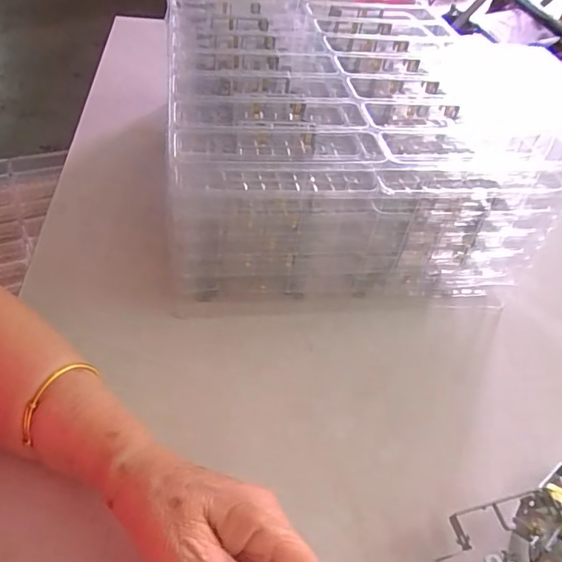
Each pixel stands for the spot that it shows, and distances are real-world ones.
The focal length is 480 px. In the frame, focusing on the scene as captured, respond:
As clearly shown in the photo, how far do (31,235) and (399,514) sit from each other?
777 mm

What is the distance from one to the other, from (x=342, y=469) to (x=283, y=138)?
0.28 m

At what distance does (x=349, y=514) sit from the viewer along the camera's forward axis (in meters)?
0.35

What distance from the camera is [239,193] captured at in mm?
369

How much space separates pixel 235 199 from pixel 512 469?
300 mm

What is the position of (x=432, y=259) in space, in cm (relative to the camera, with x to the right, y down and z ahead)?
(14.7, -2.1, 48.2)

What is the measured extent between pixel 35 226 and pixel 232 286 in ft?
1.95

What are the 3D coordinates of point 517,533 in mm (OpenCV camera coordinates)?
(166, 178, 351)

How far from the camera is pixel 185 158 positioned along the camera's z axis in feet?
1.32

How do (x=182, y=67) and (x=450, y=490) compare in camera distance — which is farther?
(x=182, y=67)

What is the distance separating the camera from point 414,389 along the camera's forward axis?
43.0cm

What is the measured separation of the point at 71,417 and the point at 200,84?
37.0cm

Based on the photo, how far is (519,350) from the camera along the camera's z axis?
480 millimetres

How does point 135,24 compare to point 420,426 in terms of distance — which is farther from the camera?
point 135,24

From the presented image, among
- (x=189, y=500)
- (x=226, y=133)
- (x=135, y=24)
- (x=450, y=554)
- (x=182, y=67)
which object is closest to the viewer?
(x=189, y=500)

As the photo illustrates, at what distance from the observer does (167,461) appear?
0.914 feet

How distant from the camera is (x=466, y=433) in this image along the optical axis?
1.333ft

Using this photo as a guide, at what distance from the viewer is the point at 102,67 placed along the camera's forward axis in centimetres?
78.8

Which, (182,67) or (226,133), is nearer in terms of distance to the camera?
(226,133)

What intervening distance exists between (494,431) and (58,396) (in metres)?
0.34

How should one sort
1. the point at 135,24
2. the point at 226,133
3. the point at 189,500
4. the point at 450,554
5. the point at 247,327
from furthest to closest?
the point at 135,24 → the point at 247,327 → the point at 226,133 → the point at 450,554 → the point at 189,500

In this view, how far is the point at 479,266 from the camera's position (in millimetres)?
485

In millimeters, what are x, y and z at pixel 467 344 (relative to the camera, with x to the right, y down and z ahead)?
(177, 61, 471)
